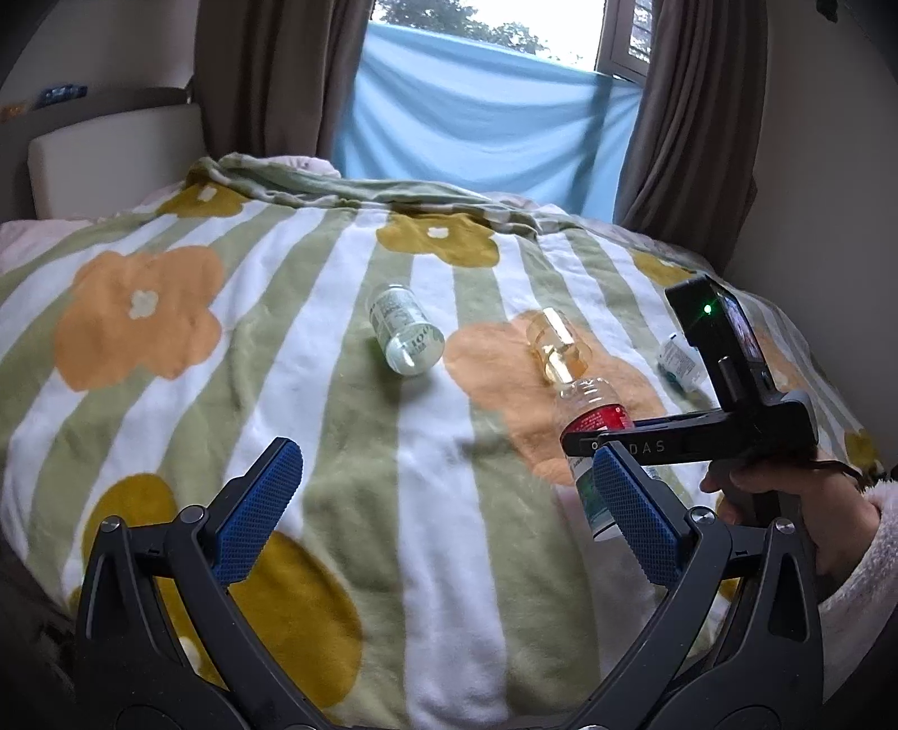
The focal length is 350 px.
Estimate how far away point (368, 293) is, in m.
0.463
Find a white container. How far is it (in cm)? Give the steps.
Position in the image: (409, 341)
Opposite edges: (379, 345), (424, 312)
Size in the image = sqrt((424 - 379)^2 + (345 - 312)^2) = 56 px
True size ≈ 5.3 cm
Depth = focal length * true size / size in the image = 350 * 5.3 / 56 = 33.1 cm
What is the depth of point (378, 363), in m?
0.354
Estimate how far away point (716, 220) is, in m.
1.022
